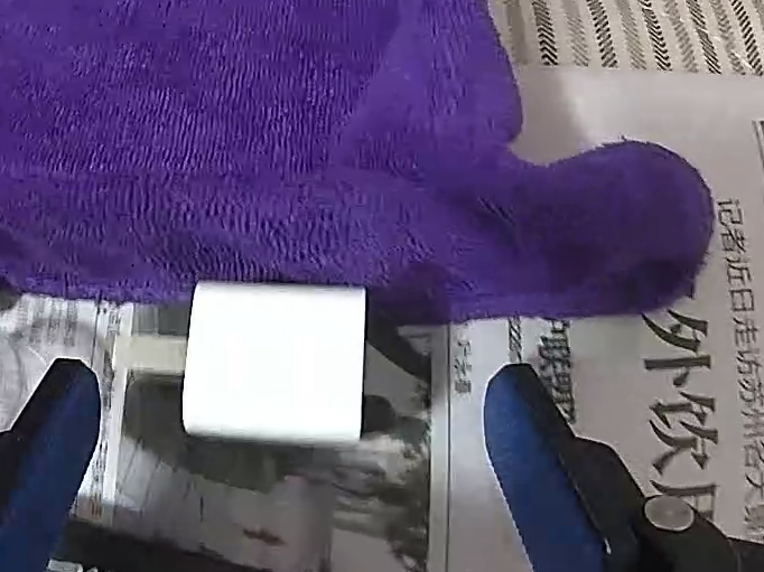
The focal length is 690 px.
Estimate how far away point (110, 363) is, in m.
0.133
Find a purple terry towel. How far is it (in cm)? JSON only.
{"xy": [56, 17], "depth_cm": 16.7}
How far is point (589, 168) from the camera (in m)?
0.104
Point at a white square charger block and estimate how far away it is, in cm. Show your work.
Location: (277, 377)
Edge pixels: (185, 360), (363, 368)
Size in the image = sqrt((363 - 185)^2 + (368 - 360)^2) = 178 px
True size ≈ 2.8 cm
Distance = focal length * true size / size in the image = 690 * 2.8 / 178 = 10.9 cm
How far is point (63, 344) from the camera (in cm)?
13.5
